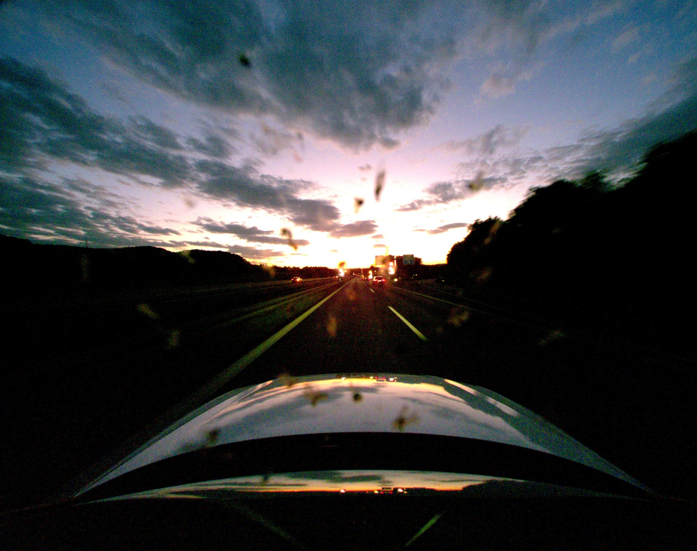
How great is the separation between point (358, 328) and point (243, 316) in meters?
3.13

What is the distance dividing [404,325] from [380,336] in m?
1.57

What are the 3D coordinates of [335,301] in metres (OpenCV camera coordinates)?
(-1.08, 1.64, 15.82)

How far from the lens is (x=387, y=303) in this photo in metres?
13.9

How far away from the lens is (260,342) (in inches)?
237

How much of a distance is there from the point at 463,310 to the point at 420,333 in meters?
5.29

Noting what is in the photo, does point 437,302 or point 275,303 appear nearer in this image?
point 275,303

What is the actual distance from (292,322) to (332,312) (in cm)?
265

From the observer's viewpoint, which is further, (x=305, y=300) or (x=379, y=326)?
(x=305, y=300)

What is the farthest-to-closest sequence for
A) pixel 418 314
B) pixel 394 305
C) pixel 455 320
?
pixel 394 305
pixel 418 314
pixel 455 320

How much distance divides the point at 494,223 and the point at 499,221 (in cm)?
85

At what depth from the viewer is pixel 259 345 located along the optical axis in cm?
579

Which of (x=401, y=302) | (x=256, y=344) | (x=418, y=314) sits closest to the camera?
(x=256, y=344)

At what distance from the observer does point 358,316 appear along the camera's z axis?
963 cm

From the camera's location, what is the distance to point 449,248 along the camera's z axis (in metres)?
70.4

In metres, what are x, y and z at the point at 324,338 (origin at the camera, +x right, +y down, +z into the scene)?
(-0.73, 1.58, 6.51)

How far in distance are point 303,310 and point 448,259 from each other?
212 ft

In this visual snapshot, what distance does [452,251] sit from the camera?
6869 centimetres

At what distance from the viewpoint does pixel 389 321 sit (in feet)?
28.3

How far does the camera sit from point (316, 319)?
9.37 metres

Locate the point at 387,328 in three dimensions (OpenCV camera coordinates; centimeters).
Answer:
(98, 153, 740)

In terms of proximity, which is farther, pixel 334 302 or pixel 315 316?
pixel 334 302

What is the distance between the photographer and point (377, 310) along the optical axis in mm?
11106
